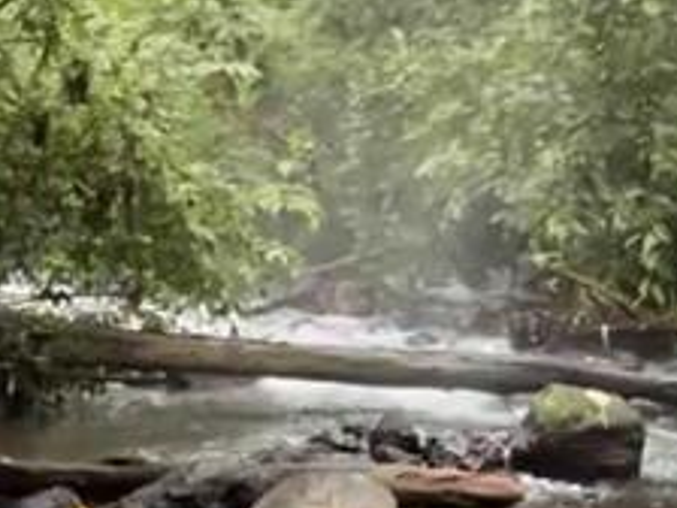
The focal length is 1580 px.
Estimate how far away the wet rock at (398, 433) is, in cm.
864.1
